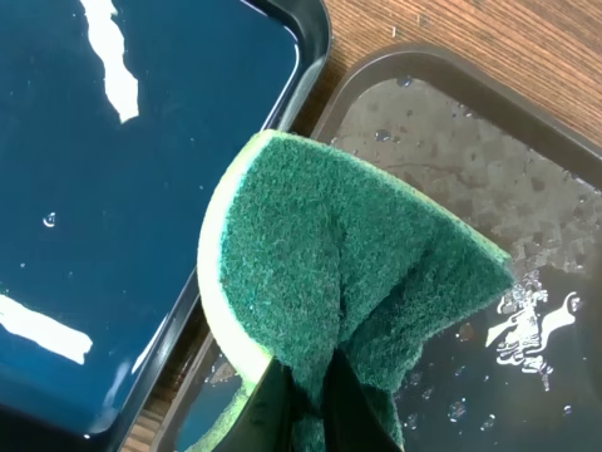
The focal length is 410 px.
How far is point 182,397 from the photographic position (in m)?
0.227

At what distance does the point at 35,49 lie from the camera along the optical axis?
0.641ft

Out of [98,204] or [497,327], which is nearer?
[98,204]

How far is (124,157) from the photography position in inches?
8.18

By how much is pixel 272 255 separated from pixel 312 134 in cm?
12.1

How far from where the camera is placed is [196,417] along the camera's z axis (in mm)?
237

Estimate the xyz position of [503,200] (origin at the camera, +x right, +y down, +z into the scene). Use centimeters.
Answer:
(11.7, -1.5, 23.0)

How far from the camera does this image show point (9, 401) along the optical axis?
226mm

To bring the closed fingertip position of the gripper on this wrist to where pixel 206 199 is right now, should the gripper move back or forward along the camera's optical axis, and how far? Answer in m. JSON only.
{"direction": "forward", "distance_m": 0.120}

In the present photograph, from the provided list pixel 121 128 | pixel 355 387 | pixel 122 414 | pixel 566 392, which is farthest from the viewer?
pixel 566 392

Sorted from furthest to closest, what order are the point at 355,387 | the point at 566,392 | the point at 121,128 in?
the point at 566,392
the point at 121,128
the point at 355,387

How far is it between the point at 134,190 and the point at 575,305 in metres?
0.268

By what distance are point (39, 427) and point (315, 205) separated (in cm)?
22.7

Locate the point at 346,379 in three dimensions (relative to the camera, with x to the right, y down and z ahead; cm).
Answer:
(0.9, 2.9, 7.6)

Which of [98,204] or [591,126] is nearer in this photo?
[98,204]

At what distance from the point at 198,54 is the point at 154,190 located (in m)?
0.071

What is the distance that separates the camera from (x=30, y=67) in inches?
7.74

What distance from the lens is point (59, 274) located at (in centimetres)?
21.5

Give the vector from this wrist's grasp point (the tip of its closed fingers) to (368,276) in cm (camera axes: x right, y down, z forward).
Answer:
(1.5, -2.1, 0.6)

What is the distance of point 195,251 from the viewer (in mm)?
219

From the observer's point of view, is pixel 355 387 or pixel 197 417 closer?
pixel 355 387

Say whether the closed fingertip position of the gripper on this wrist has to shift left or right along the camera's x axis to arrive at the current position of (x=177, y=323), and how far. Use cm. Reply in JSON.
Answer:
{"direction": "left", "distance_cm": 6.9}

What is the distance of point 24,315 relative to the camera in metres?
0.218

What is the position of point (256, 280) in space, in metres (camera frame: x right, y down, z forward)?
(-0.010, 0.013, 0.095)

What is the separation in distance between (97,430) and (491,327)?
23.9 cm

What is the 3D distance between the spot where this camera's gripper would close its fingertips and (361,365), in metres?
0.013

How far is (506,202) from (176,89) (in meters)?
0.190
